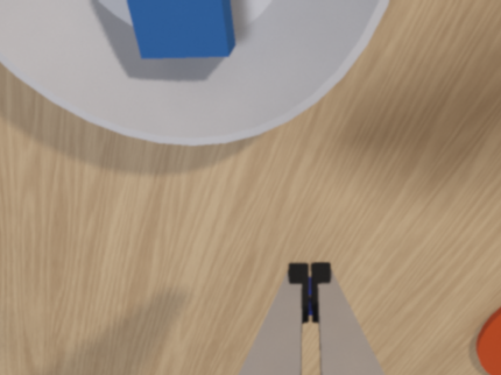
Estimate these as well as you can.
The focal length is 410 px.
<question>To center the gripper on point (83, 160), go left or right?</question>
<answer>left</answer>
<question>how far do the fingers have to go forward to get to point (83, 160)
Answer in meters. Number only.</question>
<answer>0.068</answer>
